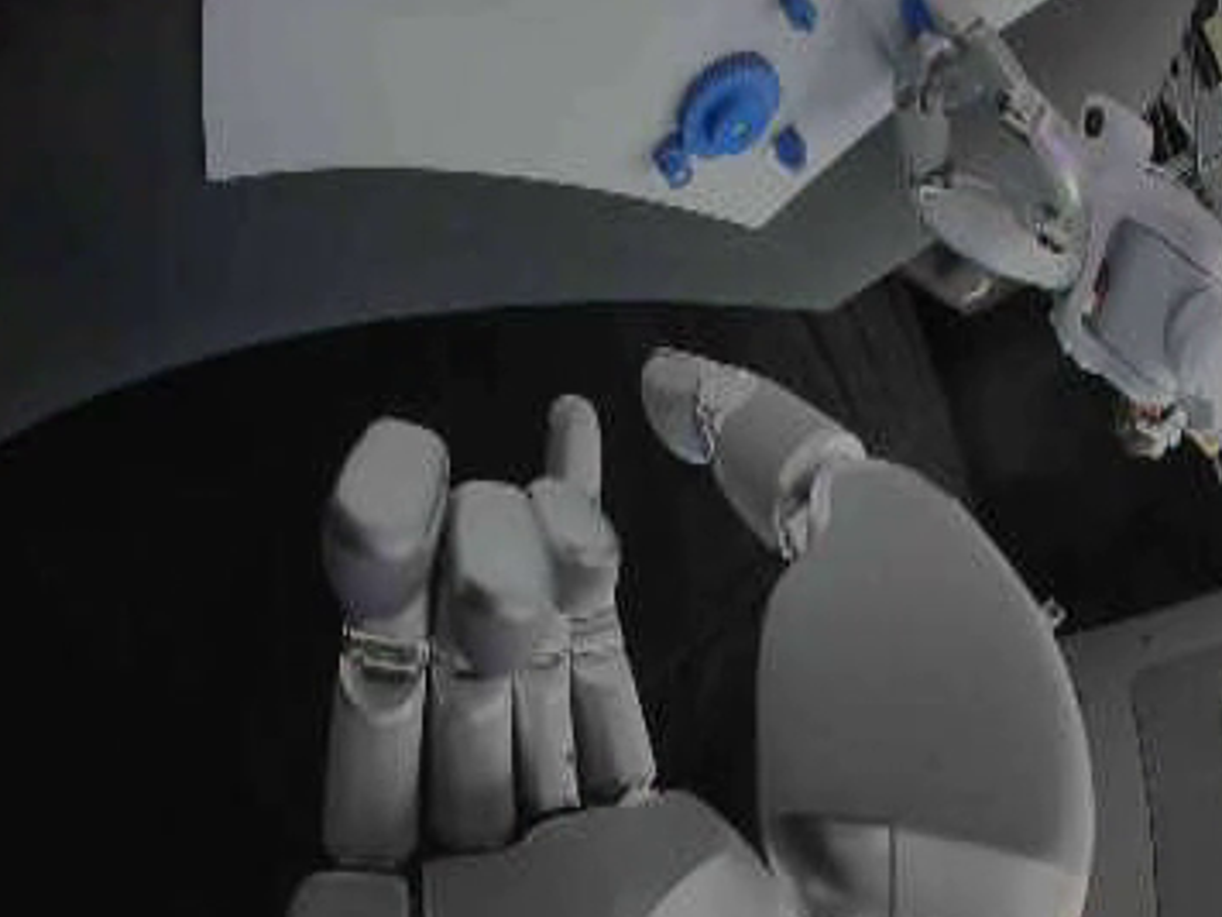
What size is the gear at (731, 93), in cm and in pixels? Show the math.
Physical size ≈ 4.5 cm
Edges: (731, 56), (731, 152)
Size in pixels = 152 − 56 = 96 px
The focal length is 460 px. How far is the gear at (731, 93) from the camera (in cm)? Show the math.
Depth = focal length × physical size / size in pixels = 460 × 4.5 / 96 = 21.6 cm
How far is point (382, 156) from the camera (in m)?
0.158
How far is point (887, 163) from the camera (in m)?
0.353
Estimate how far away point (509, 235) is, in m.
0.259
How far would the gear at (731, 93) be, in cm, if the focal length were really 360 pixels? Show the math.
Depth = focal length × physical size / size in pixels = 360 × 4.5 / 96 = 16.9 cm
